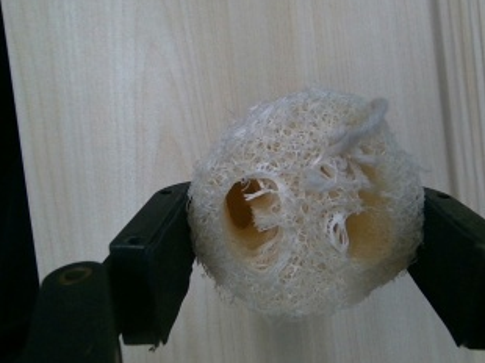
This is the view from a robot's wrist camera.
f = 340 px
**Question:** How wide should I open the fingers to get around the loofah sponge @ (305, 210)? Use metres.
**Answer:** 0.060 m.

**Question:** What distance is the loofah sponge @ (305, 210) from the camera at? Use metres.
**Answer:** 0.080 m.

